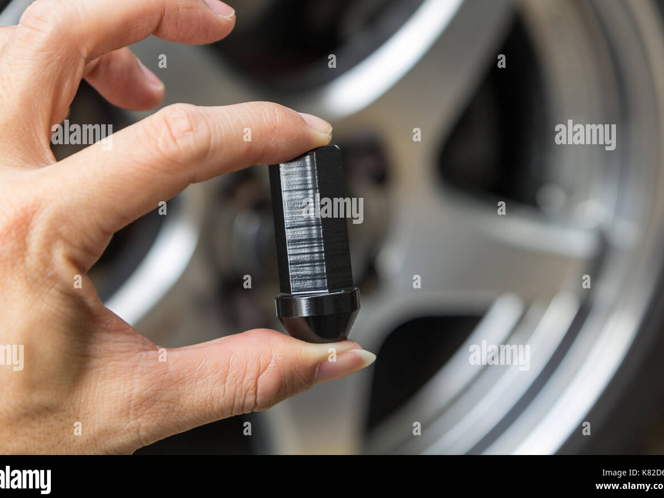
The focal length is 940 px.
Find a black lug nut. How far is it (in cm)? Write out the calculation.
Location: (313, 248)
Edge pixels: (304, 154), (320, 341)
Size in pixels = sqrt((320 - 304)**2 + (341 - 154)**2) = 188 px
True size ~ 4.8 cm
Distance from the camera = focal length * true size / size in pixels = 940 * 4.8 / 188 = 24.0 cm
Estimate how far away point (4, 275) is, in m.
0.226
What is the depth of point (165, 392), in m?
0.238
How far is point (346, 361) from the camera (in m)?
0.250
